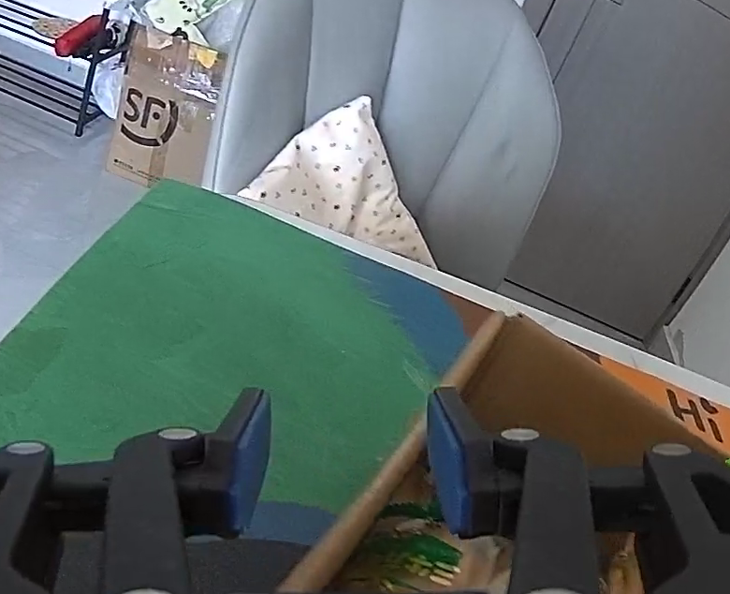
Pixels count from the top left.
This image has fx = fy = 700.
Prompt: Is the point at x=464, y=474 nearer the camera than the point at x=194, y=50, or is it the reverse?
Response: point at x=464, y=474

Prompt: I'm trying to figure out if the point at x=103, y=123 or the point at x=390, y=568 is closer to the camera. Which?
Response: point at x=390, y=568

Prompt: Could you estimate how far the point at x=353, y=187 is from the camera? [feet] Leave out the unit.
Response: 2.6

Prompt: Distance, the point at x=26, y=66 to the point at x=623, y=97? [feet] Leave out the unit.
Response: 5.5

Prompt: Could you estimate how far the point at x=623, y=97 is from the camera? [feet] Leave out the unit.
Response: 5.6

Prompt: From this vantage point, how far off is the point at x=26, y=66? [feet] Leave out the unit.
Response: 5.7

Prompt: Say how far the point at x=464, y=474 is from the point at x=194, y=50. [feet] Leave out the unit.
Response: 5.0

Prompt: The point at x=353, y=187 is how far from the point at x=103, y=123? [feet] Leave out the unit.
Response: 4.4

